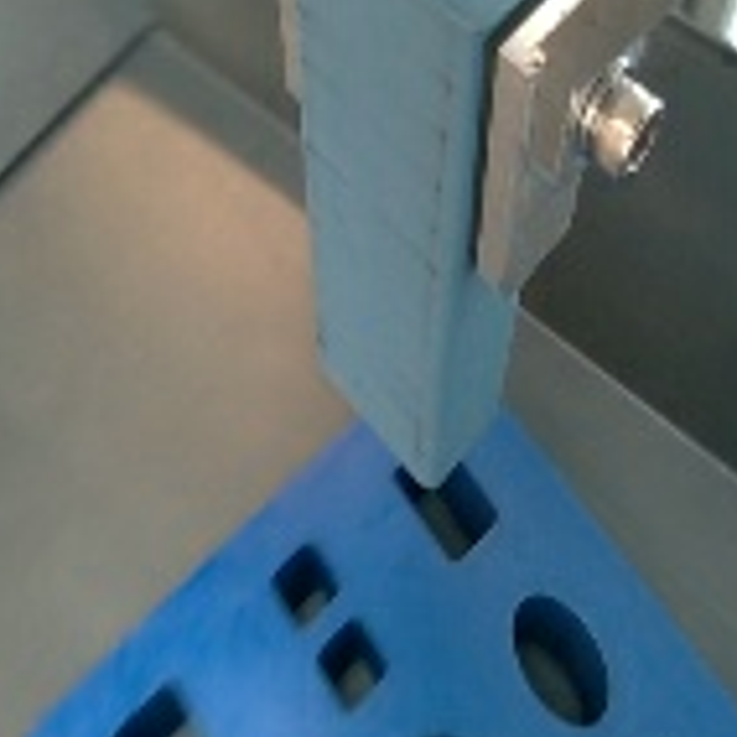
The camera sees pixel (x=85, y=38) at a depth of 52.6 cm.
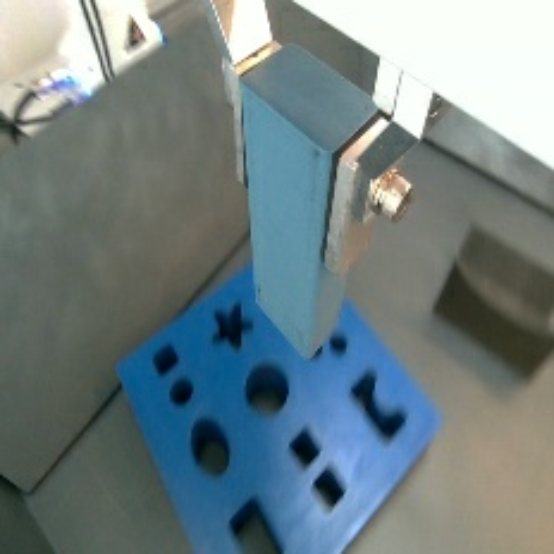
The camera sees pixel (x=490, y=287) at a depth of 48.2 cm.
